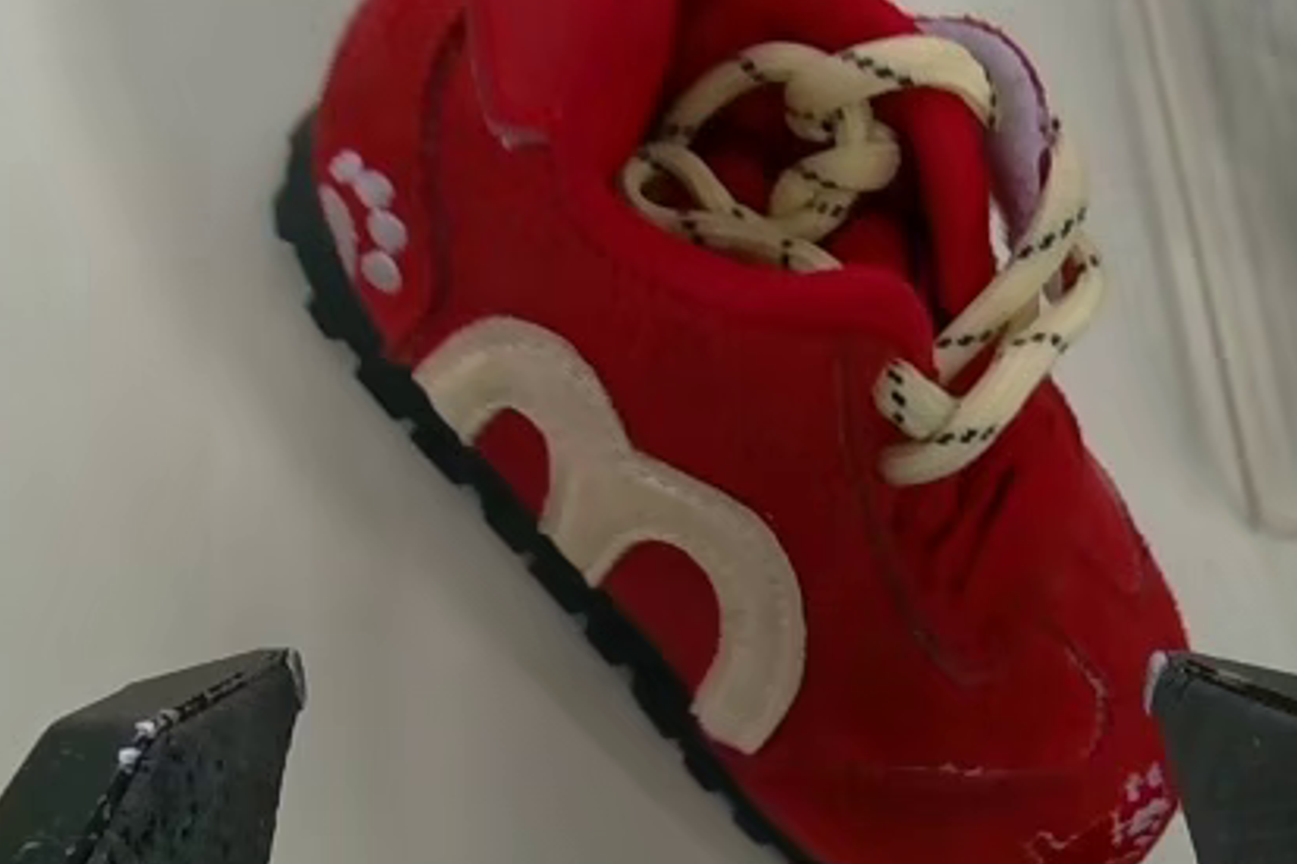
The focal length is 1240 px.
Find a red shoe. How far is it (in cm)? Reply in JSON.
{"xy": [846, 538], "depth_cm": 14.3}
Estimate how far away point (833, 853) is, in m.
0.174
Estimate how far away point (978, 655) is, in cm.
15.8
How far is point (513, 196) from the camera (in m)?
0.131
